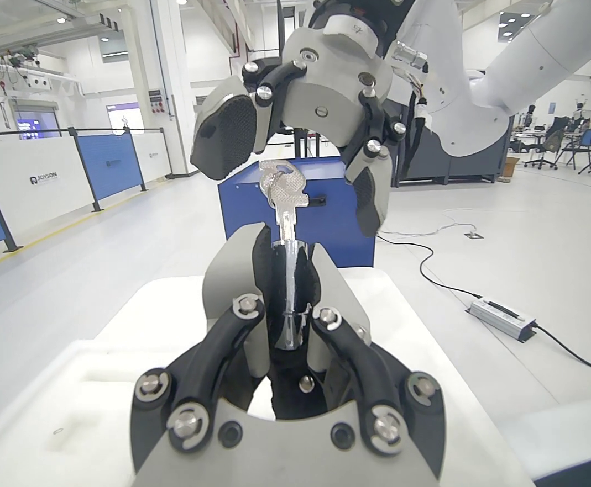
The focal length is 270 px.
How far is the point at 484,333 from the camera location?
1263 mm

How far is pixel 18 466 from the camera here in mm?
226

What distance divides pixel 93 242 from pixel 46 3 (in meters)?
4.941

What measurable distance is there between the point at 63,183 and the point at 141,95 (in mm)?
3083

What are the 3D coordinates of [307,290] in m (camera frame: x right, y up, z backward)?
(0.005, -0.020, -0.111)

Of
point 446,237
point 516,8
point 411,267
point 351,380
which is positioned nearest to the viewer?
point 351,380

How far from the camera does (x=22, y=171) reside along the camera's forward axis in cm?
274.4

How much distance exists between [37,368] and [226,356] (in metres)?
1.690

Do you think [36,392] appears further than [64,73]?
No

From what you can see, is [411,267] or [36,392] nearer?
[36,392]

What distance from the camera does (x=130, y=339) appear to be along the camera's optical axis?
0.454 metres

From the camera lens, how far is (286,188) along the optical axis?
0.150 meters

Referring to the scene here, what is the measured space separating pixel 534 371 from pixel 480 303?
0.388 metres

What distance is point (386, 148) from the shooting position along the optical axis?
0.178 meters

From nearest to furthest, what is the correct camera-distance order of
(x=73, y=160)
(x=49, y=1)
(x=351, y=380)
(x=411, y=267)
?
(x=351, y=380) < (x=411, y=267) < (x=73, y=160) < (x=49, y=1)

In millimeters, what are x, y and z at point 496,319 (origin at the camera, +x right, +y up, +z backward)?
(990, -374, -1279)

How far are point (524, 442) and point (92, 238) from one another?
3564 mm

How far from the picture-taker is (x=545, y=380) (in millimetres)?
992

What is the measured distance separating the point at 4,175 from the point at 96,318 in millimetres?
2475

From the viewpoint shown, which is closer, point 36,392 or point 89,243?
point 36,392

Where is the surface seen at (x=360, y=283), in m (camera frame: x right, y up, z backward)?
(0.147, -0.091, -0.600)

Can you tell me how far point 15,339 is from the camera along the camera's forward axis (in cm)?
130.3

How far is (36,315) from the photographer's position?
59.53 inches
